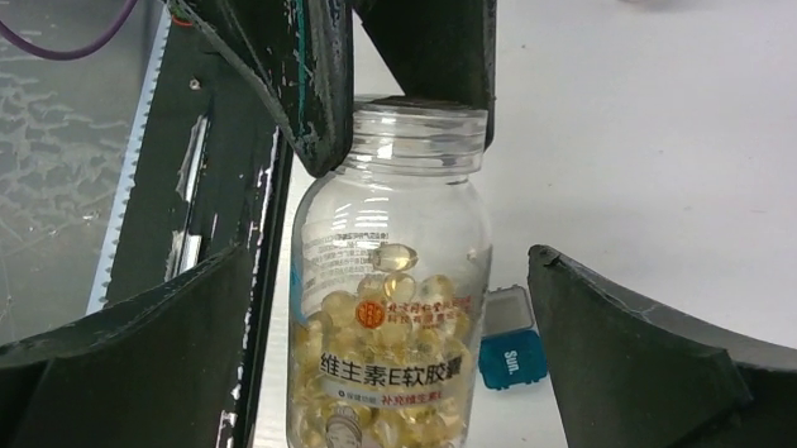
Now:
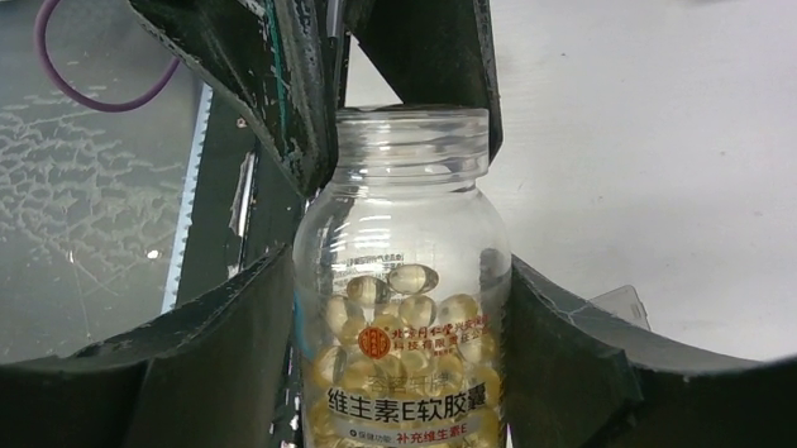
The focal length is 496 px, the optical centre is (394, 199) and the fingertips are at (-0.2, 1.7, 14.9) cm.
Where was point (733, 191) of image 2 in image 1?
[667, 188]
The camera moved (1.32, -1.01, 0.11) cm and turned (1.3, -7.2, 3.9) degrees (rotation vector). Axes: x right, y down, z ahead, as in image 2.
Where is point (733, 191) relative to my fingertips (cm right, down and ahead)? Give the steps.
In image 1: (667, 188)
Lens distortion: small
Corrected for the turn = (667, 188) rotated by (-1.3, 7.2, -3.9) degrees = (753, 177)
Shift in x = 753 - 733 = 20 px
Pixels from centre = 753 - 394 = 359 px
Depth = (focal length * move right - pixels from centre * move ahead) / shift = (496 * 1.32 - 359 * 0.11) / 20 = (654.72 - 39.49) / 20 = 615.23 / 20 = 30.8 cm
Right of the camera ~ 21.3 cm
Down from the camera ~ -0.5 cm
From the fingertips = (right, down, depth) - fingertips = (21.3, -0.5, 30.8) - (-0.2, 1.7, 14.9) = (21.5, -2.2, 15.9) cm
Would the fingertips close on that exact spot? no
